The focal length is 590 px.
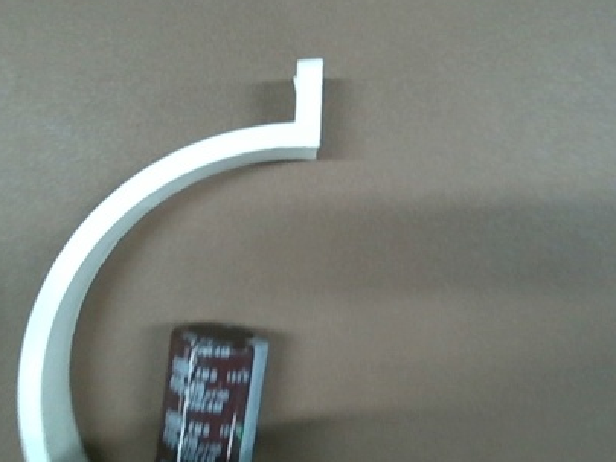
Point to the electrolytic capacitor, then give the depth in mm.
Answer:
(212,406), 168 mm

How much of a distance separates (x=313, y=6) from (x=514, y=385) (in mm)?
142

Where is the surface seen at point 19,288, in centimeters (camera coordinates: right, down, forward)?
(-9.4, 1.9, 18.9)

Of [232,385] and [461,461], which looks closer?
[232,385]

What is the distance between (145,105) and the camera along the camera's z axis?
0.189m

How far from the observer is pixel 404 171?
195 mm

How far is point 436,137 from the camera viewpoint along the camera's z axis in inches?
7.66

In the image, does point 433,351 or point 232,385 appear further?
point 433,351

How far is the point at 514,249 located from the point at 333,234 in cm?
6.1

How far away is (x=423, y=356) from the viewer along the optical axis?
198 mm

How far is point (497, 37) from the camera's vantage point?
19.4 centimetres

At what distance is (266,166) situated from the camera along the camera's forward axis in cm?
19.2

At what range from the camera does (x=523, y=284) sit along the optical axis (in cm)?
19.9

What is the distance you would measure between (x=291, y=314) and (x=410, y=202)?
0.177ft

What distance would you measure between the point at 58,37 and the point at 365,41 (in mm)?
95

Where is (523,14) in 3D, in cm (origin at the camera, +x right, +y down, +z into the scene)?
(6.9, -6.9, 19.4)

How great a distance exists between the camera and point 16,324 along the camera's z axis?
19.0 cm
